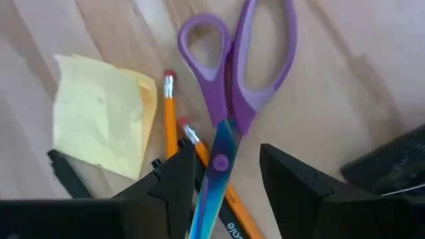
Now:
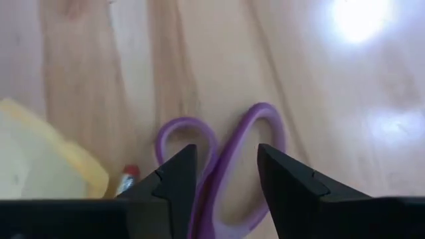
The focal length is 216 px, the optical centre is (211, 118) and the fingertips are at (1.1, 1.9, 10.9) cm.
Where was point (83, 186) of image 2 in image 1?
[141, 93]
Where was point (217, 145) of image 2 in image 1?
[229, 28]
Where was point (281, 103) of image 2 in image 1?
out of view
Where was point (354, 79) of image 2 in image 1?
out of view
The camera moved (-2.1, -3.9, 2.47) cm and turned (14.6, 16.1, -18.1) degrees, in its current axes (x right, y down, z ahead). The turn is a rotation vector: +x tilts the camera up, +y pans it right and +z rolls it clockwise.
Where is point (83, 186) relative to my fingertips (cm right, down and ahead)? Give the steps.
In image 1: (141, 93)
Lens distortion: small
Corrected for the turn = (141, 93) rotated by (-14.6, -16.1, 18.1) degrees = (71, 114)
Disparity in y = 114 - 186 = -72 px
Pixels from centre = 114 - 118 = -4 px
Depth = (focal length · move down - pixels from centre · move ahead) / disparity = (216 · (-3.9) - (-4) · 2.47) / (-72) = (-842.4 - (-9.88)) / (-72) = -832.52 / (-72) = 11.6 cm
Right of the camera = (x - centre x) · depth / focal length = (83 - 211) · 11.6 / 216 = -6.9 cm
Down from the camera = (y - centre y) · depth / focal length = (186 - 118) · 11.6 / 216 = 3.7 cm
From the fingertips = (right, down, depth) - fingertips = (-6.9, 3.7, 11.6) - (1.1, 1.9, 10.9) = (-8.0, 1.8, 0.7) cm
Is that point where the fingertips would close? no
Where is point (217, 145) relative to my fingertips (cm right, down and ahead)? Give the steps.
In image 1: (229, 28)
Lens distortion: small
Corrected for the turn = (229, 28) rotated by (-14.6, -16.1, 18.1) degrees = (186, 87)
Disparity in y = 87 - 145 = -58 px
Pixels from centre = 87 - 118 = -31 px
Depth = (focal length · move down - pixels from centre · move ahead) / disparity = (216 · (-3.9) - (-31) · 2.47) / (-58) = (-842.4 - (-76.57)) / (-58) = -765.83 / (-58) = 13.2 cm
Right of the camera = (x - centre x) · depth / focal length = (217 - 211) · 13.2 / 216 = 0.4 cm
Down from the camera = (y - centre y) · depth / focal length = (145 - 118) · 13.2 / 216 = 1.6 cm
From the fingertips = (right, down, depth) - fingertips = (0.4, 1.6, 13.2) - (1.1, 1.9, 10.9) = (-0.7, -0.3, 2.3) cm
Is that point where the fingertips would close? no
